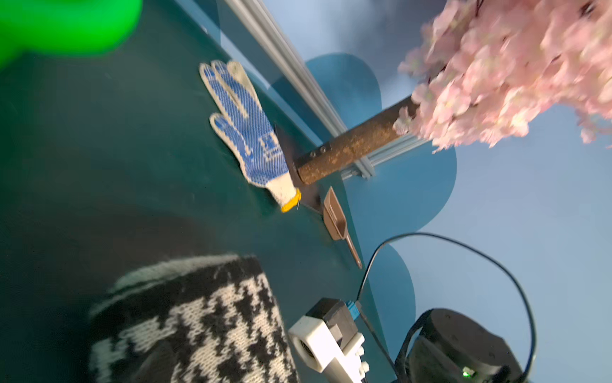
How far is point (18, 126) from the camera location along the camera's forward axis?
129 mm

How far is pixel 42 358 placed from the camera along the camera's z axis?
0.105 meters

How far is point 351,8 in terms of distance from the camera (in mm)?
389

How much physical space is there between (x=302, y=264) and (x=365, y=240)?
16.64 inches

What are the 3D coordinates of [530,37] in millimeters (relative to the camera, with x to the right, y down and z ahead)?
(228, -147, 268)

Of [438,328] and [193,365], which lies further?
[438,328]

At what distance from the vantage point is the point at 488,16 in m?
0.293

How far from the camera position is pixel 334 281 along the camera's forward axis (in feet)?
1.430

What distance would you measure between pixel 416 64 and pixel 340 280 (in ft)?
1.172

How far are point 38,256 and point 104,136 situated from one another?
3.43 inches

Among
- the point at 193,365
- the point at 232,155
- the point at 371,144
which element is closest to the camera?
the point at 193,365

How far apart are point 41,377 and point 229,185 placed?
0.194 metres

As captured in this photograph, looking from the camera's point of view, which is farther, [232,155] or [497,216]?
[497,216]

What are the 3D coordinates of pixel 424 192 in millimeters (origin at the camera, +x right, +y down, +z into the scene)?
(334, 5, 702)

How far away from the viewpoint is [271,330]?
0.527ft

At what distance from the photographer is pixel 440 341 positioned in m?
0.206

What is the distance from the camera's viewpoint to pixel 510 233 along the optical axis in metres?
0.600

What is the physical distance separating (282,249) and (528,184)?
0.643m

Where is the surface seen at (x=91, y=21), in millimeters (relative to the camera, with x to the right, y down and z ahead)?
(-84, -62, 91)

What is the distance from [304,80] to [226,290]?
1.171 feet

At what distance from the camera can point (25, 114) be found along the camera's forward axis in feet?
0.437

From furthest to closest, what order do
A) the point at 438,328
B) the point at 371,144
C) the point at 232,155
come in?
the point at 371,144 → the point at 232,155 → the point at 438,328

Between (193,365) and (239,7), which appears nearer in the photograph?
(193,365)
